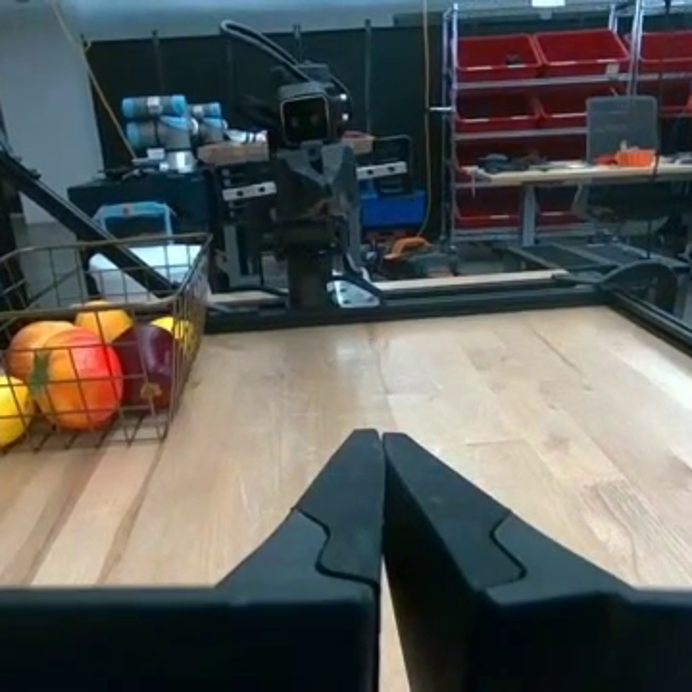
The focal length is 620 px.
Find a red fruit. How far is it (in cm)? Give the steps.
Location: (145, 346)
Opposite edges: (122, 363), (173, 371)
Span in pixels = √((173 - 122)² + (371 - 363)²) = 52 px
Actual span ≈ 4.3 cm
Distance from the camera = focal length · actual span / span in pixels = 620 · 4.3 / 52 = 51.3 cm
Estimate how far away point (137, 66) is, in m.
3.725
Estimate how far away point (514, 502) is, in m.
0.400
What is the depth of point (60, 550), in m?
0.381
